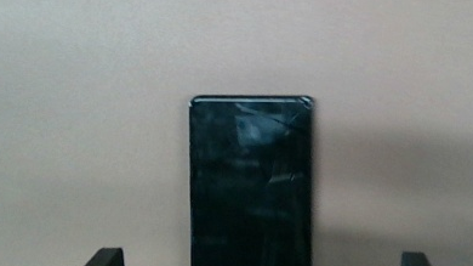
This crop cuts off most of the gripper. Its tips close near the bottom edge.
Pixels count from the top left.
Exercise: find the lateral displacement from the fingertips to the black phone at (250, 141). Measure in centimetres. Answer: Left: 1.5 cm
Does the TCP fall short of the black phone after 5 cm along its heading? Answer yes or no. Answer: Yes
